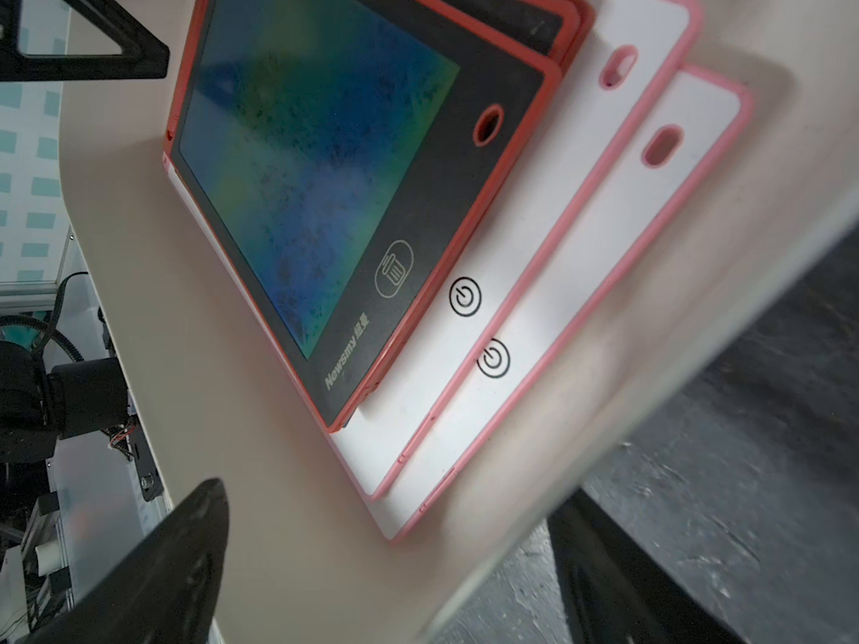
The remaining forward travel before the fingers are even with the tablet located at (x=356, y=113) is 11 cm.
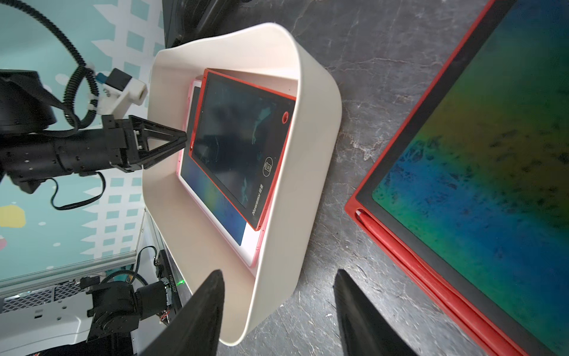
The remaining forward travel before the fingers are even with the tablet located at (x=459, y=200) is 4 cm.
